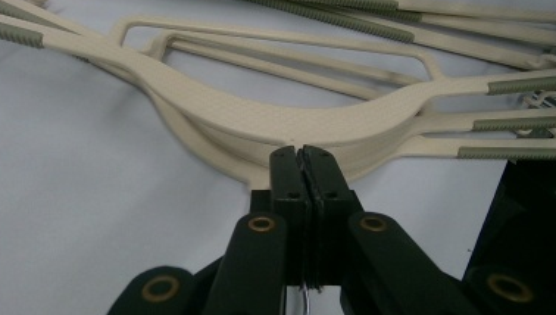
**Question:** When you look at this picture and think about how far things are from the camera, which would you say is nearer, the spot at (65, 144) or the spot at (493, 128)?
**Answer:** The spot at (65, 144).

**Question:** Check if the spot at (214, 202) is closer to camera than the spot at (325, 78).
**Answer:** Yes.

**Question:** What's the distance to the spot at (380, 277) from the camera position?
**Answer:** Approx. 5.6 cm.

